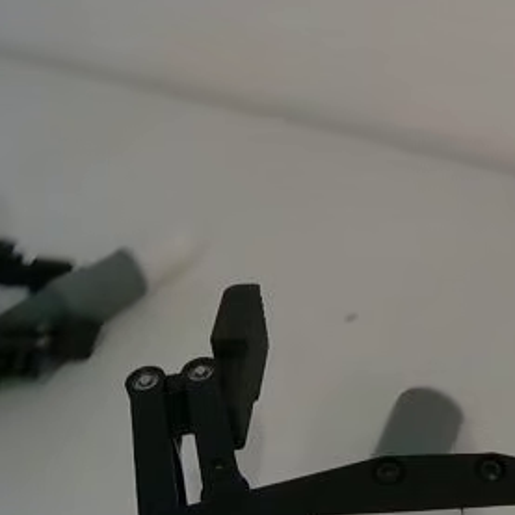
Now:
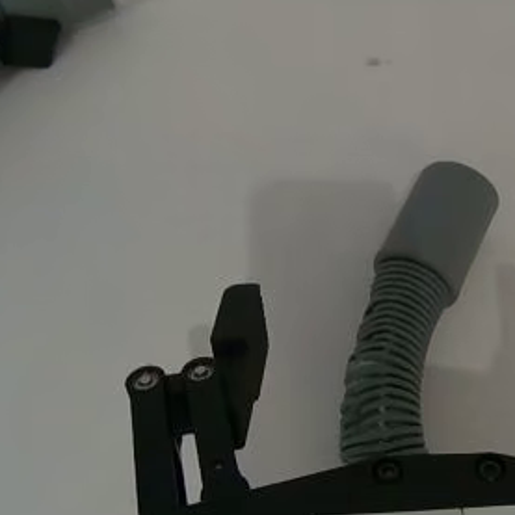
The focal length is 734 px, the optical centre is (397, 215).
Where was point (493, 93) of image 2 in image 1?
[456, 332]
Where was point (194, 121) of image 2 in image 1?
hidden
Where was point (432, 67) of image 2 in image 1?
[404, 316]
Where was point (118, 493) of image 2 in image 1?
out of view
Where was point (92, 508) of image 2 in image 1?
out of view
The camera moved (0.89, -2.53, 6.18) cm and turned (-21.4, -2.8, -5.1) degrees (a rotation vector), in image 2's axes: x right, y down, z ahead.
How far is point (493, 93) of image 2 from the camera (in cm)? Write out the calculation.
Same point in image 1: (456, 332)
Lens distortion: small
Without the rotation = (456, 332) rotated by (21.4, 2.8, 5.1) degrees = (495, 61)
Parallax in y = 61 - 93 = -32 px
Pixels from centre = 61 - 215 = -154 px
Depth = (focal length * move down - pixels from centre * move ahead) / parallax = (734 * (-2.53) - (-154) * 6.18) / (-32) = (-1857.02 - (-951.72)) / (-32) = -905.3 / (-32) = 28.3 cm
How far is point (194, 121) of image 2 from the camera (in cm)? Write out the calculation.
Same point in image 1: hidden, so can't triangulate
Depth by eye ~ 27.9 cm
